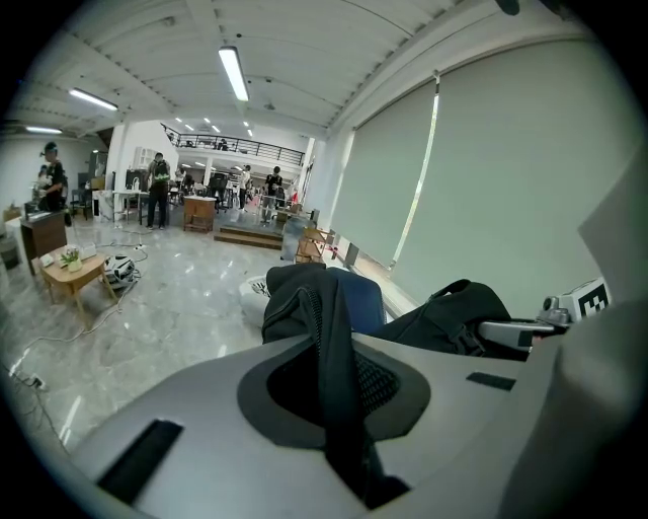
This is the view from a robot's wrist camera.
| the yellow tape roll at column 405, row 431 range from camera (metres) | Not in this picture. |
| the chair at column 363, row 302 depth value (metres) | 0.68 |
